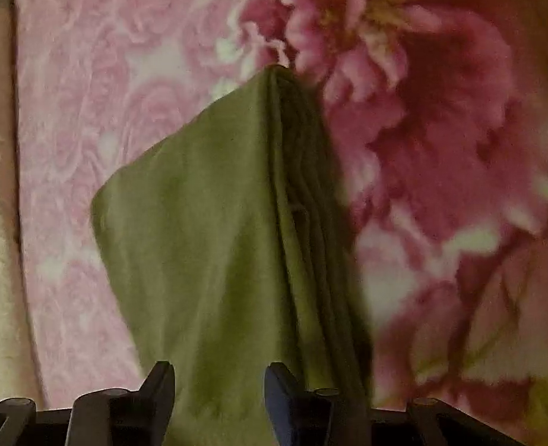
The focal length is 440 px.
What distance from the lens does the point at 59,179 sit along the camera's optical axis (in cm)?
46.3

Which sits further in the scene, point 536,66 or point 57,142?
point 57,142

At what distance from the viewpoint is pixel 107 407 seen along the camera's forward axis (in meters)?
0.08

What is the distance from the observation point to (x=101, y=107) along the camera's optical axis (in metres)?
0.38

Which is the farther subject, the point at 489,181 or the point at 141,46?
the point at 141,46

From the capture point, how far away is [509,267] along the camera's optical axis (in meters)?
0.15

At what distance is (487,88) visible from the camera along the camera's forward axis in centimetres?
15.4

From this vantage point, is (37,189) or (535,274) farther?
(37,189)

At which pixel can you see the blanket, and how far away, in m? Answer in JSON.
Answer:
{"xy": [107, 34], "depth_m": 0.378}

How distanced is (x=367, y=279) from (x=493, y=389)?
73mm

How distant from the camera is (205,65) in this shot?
275mm

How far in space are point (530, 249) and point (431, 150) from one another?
0.184 feet

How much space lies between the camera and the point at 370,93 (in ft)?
0.62

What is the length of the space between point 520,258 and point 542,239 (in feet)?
0.04

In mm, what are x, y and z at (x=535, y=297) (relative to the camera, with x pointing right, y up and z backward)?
(99, -25, -143)

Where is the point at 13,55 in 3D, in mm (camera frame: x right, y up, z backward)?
(-413, 288, -593)

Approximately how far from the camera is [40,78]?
51.4 centimetres

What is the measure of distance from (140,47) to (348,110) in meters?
0.22
